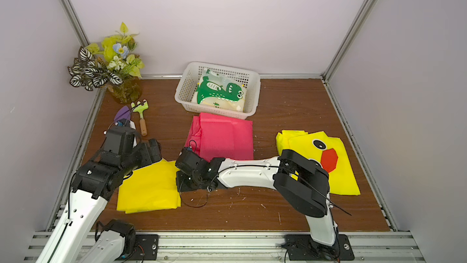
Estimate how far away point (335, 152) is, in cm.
94.5
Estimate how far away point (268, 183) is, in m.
0.520
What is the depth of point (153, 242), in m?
0.757
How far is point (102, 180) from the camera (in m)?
0.484
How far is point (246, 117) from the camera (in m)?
1.020
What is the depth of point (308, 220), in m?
0.581
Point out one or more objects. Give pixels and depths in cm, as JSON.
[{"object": "artificial plant in vase", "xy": [114, 63], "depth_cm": 96.7}]
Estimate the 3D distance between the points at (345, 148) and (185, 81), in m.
0.730
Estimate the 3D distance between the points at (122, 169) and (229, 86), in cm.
69.1
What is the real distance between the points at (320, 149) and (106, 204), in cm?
81.9
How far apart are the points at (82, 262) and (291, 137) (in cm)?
81.1
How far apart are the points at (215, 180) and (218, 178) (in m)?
0.010
